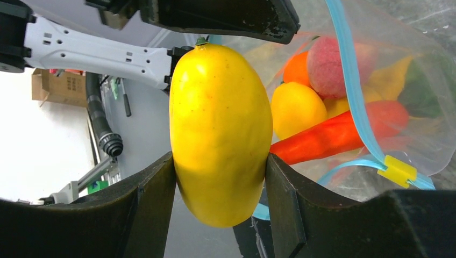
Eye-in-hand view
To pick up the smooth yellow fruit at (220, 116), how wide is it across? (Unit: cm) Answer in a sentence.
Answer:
For the smooth yellow fruit at (220, 116), the width is 5.4cm.
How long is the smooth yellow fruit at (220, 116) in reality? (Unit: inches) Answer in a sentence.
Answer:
In the real world, the longest dimension of the smooth yellow fruit at (220, 116) is about 4.0in.
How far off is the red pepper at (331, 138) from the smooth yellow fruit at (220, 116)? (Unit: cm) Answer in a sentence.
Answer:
The direct distance between the smooth yellow fruit at (220, 116) and the red pepper at (331, 138) works out to 16.2cm.
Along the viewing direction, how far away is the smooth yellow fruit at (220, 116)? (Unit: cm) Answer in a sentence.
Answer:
The depth of the smooth yellow fruit at (220, 116) is 10.6cm.
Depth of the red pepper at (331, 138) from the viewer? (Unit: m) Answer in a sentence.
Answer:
The distance between the lens and the red pepper at (331, 138) is 0.231m.
